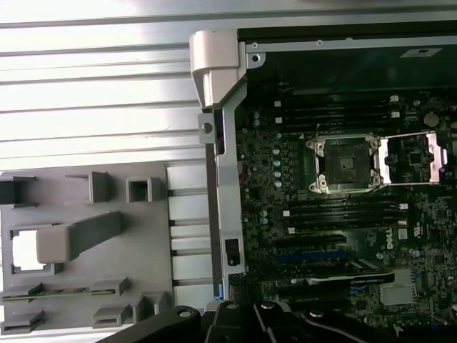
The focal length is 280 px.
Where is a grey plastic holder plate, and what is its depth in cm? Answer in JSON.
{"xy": [136, 255], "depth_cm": 37.0}
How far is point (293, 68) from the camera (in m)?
0.259
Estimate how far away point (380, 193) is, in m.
0.363
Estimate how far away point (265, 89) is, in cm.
32.9
